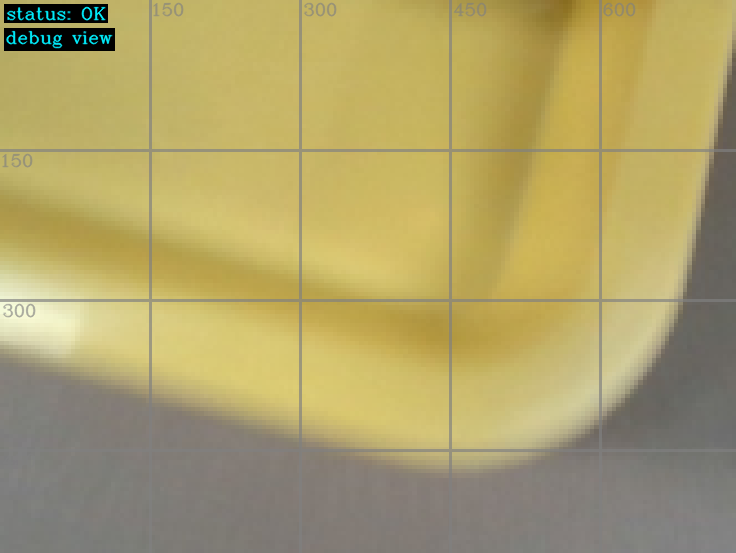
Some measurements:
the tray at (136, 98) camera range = 19.1 centimetres
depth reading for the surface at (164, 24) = 19.3 centimetres
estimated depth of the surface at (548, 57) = 19.7 centimetres
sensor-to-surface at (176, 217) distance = 18.8 centimetres
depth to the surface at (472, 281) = 19.0 centimetres
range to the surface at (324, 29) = 19.5 centimetres
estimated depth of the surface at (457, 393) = 16.9 centimetres
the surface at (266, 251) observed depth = 18.9 centimetres
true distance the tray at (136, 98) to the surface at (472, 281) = 7.3 centimetres
